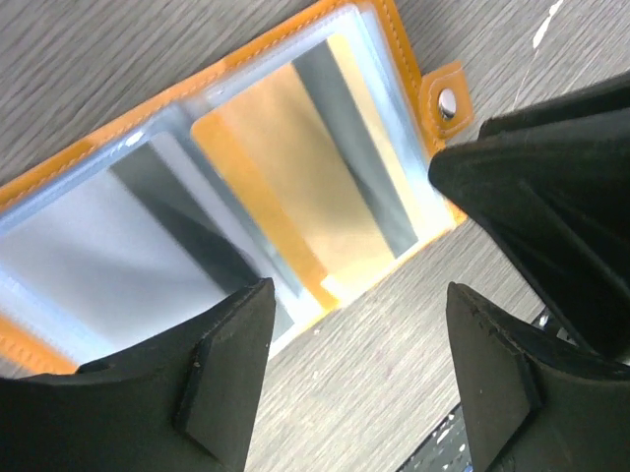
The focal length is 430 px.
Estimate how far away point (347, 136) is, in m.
0.14
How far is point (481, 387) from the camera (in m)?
0.10
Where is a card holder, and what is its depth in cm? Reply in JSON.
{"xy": [251, 181], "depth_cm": 13.2}
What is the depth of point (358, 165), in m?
0.15
